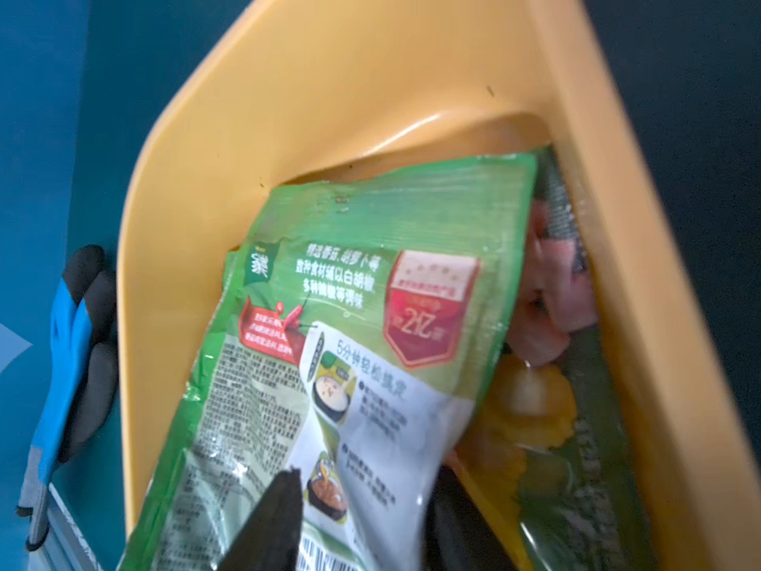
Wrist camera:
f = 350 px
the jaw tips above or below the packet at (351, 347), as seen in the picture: below
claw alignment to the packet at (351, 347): 0.1 cm left, then 3.1 cm up
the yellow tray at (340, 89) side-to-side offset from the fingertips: 0.5 cm left
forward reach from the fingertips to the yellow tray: 8.4 cm
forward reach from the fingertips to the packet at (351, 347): 2.2 cm
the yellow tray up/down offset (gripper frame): 9.5 cm up
